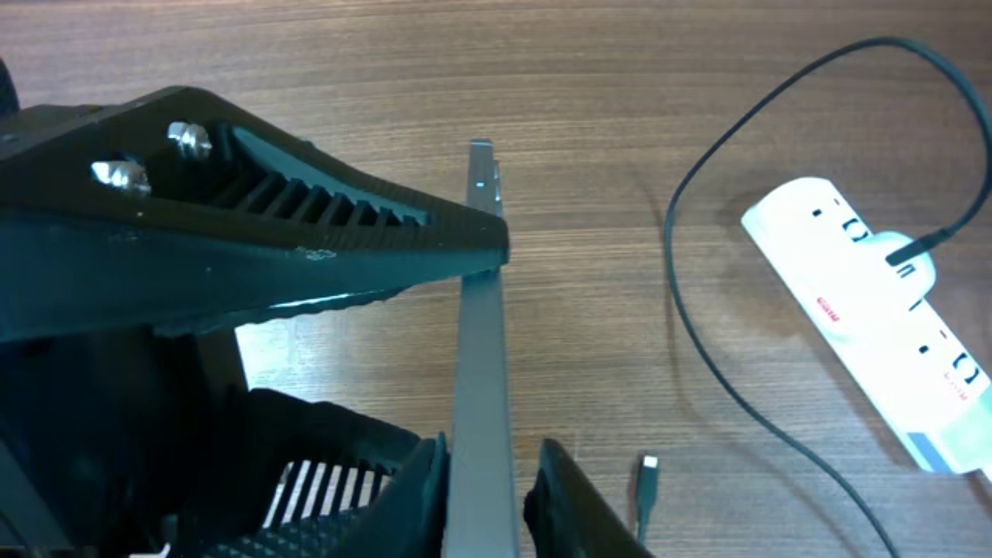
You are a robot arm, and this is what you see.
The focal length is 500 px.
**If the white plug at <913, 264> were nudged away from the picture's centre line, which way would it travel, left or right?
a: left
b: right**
b

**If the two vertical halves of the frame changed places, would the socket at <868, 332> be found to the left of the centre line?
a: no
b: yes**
b

